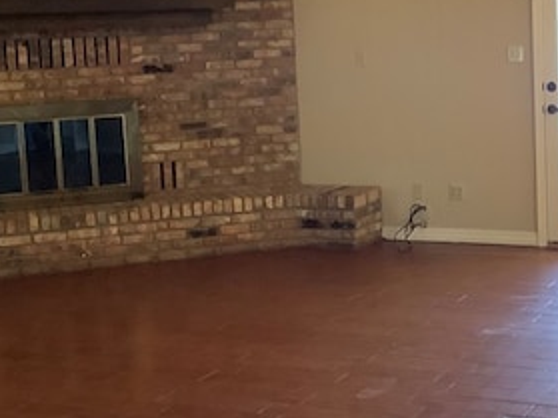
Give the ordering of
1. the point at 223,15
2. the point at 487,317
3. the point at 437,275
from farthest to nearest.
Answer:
the point at 223,15 > the point at 437,275 > the point at 487,317

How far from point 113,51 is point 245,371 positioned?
3.11 meters

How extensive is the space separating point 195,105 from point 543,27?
2.36 m

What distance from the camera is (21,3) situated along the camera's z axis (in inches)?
256

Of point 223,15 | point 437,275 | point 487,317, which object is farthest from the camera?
point 223,15

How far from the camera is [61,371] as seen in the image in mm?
4694

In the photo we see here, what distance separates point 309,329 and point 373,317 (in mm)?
344

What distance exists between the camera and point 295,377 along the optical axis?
4.37 meters

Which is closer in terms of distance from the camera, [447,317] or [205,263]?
[447,317]

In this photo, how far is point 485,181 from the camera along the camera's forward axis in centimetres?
669

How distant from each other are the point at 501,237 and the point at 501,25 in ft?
4.49

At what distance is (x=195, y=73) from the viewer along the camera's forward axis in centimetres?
703

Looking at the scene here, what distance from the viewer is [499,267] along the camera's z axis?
607cm

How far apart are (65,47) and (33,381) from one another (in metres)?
2.89

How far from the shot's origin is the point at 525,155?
21.4ft

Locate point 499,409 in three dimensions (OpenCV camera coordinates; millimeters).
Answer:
(812, 736, 3852)

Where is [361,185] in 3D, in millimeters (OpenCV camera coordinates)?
(560, -164, 7095)

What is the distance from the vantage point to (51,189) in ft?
22.8

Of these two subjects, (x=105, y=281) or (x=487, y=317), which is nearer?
(x=487, y=317)

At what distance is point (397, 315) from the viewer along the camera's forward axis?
5170 mm

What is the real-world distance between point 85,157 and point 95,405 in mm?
3010

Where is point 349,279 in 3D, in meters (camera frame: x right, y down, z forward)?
(0.40, 0.40, 5.99)
